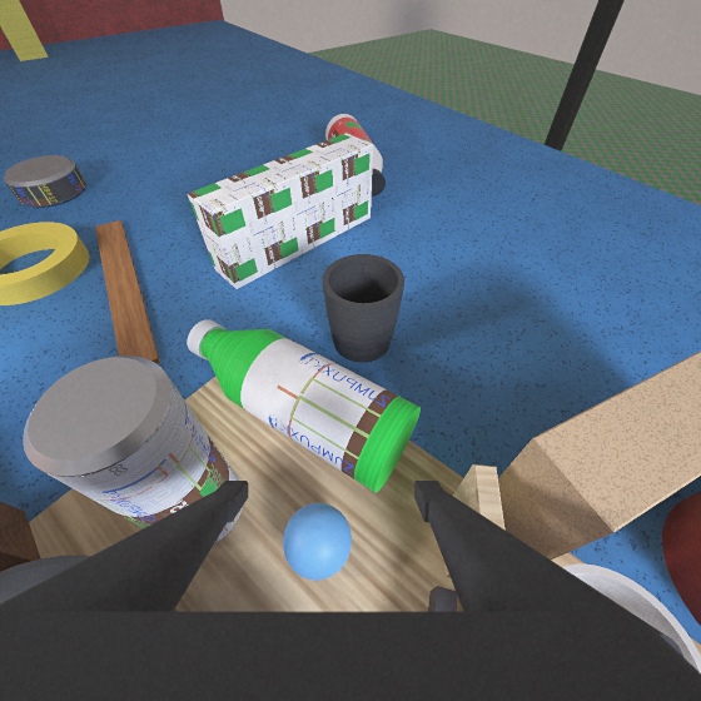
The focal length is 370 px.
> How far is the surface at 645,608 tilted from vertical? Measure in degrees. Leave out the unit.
1
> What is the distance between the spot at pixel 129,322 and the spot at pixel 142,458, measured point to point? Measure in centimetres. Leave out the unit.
26
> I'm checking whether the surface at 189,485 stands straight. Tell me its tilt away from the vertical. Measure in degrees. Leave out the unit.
0
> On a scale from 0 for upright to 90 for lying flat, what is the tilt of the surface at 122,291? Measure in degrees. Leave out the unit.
90
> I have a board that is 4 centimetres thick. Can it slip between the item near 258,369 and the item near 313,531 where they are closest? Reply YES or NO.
NO
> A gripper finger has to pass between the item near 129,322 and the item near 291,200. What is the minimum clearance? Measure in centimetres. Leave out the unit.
8
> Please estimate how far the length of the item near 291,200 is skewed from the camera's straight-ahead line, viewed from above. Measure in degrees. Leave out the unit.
48
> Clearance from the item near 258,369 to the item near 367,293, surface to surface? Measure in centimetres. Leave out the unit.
3
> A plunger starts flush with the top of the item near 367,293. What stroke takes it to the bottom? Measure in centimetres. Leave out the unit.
7
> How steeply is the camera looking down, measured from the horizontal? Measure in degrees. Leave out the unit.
51
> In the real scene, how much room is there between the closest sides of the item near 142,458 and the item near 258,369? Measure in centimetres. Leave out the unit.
3
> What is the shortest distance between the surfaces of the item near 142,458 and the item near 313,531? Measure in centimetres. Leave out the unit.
4
